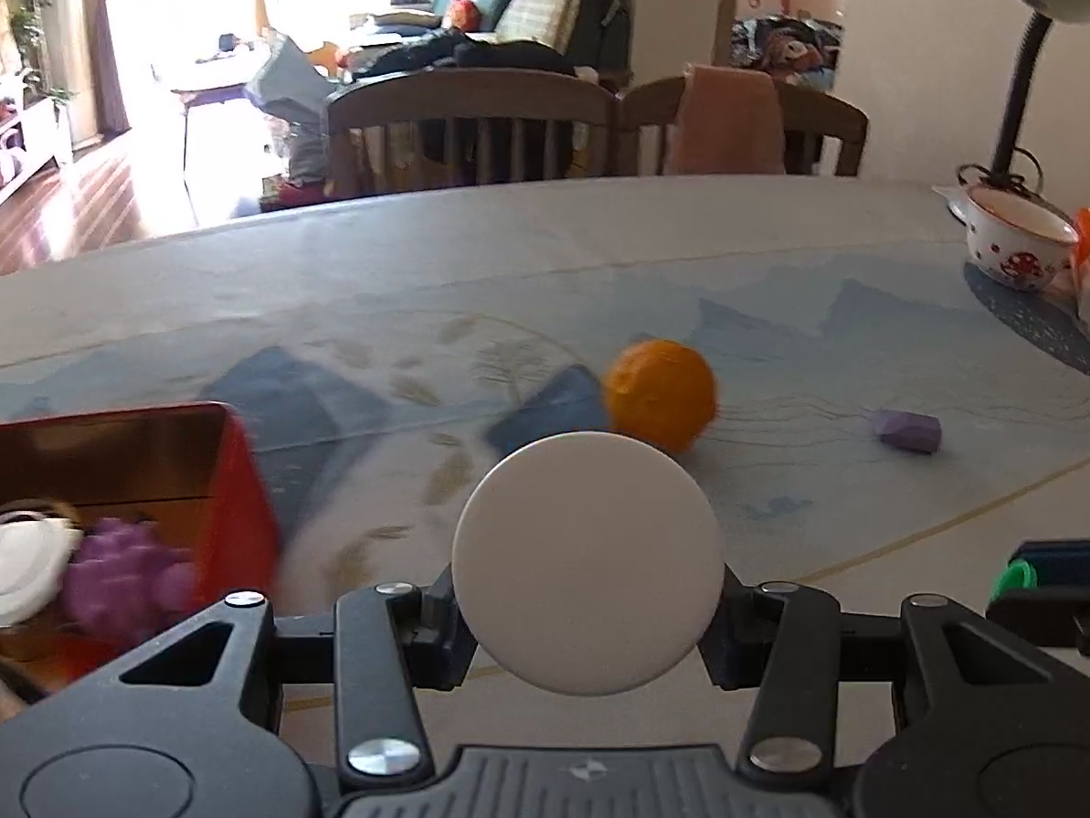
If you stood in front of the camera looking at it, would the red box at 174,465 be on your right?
yes
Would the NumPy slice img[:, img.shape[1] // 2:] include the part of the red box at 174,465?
no
